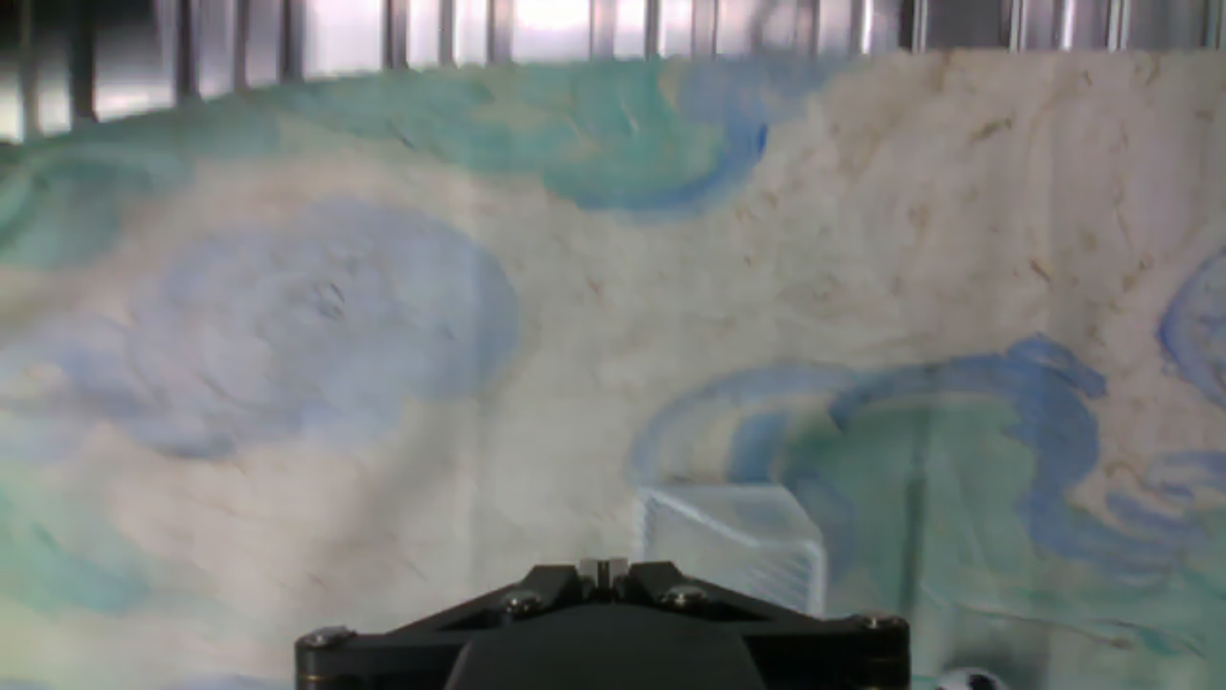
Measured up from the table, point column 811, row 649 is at 229 mm.
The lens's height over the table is 339 mm.
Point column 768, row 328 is 0 mm above the table.
